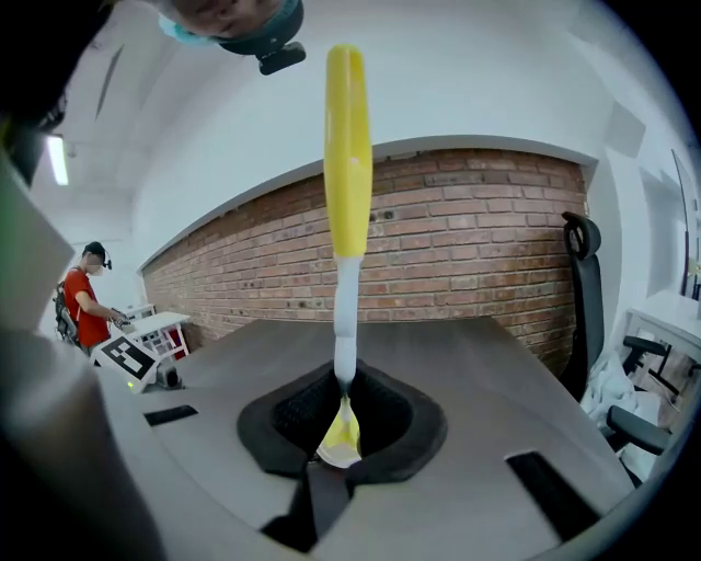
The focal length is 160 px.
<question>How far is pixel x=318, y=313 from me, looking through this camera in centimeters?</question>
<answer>79.8 centimeters</answer>
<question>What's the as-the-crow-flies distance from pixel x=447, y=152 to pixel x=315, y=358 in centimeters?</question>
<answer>91.2 centimeters</answer>
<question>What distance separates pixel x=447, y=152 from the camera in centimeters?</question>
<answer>51.3 centimeters</answer>
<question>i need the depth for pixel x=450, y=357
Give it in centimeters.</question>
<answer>39.5 centimeters</answer>
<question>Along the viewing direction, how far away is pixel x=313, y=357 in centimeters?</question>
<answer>50.2 centimeters</answer>
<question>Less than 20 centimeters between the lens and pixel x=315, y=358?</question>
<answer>nope</answer>
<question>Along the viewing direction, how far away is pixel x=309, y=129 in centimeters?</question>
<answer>51.3 centimeters</answer>
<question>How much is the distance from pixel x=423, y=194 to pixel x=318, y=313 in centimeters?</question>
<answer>70.9 centimeters</answer>
